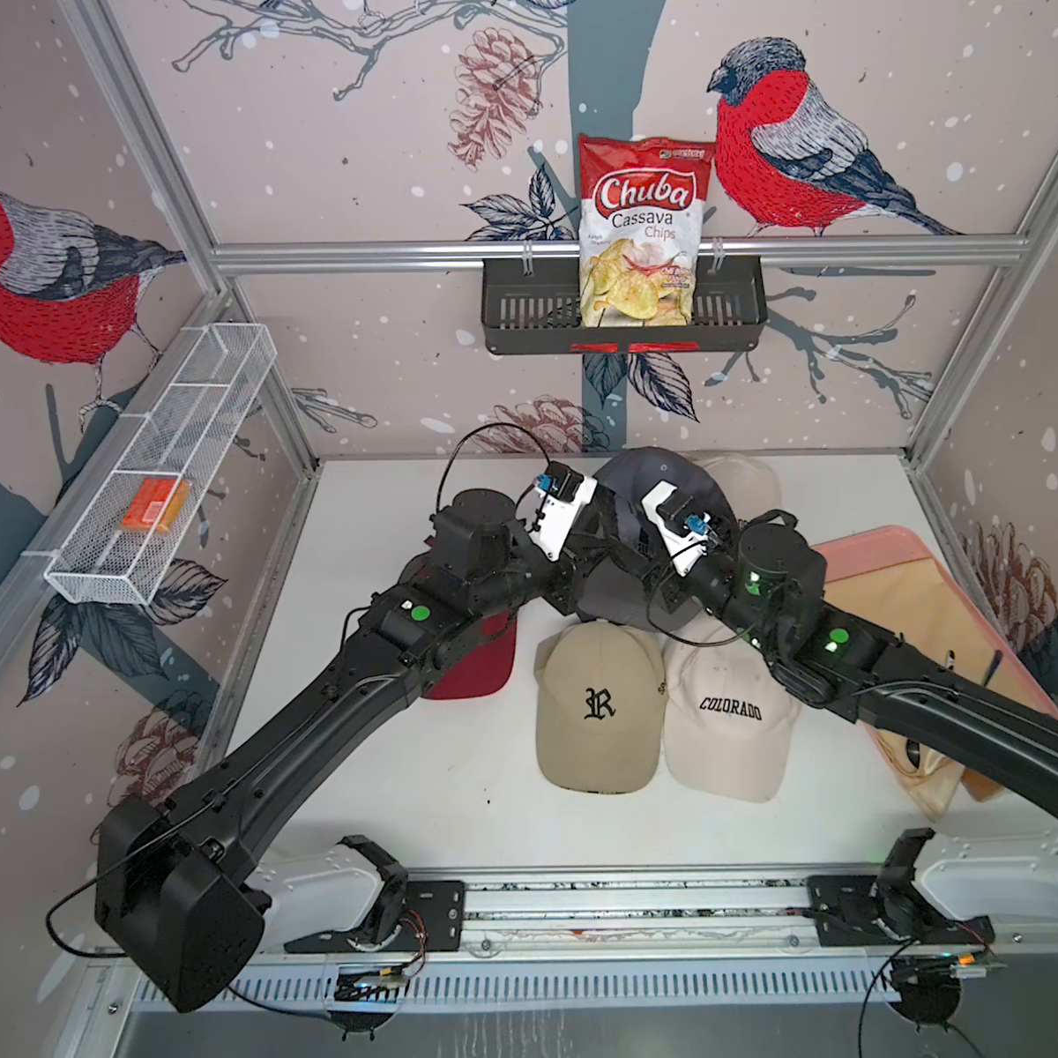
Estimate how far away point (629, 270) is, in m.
0.87
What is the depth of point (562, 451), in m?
1.27
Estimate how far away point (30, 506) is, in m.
0.67
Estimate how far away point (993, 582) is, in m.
1.07
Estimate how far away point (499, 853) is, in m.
0.82
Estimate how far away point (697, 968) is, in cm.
71.7
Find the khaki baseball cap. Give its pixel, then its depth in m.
(600, 684), 0.853 m
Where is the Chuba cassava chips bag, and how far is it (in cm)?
(641, 200), 86.7 cm
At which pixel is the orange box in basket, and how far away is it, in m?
(154, 505), 0.725 m
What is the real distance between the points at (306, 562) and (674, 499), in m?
0.77
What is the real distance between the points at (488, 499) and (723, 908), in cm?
57.7
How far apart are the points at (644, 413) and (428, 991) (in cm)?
92.9
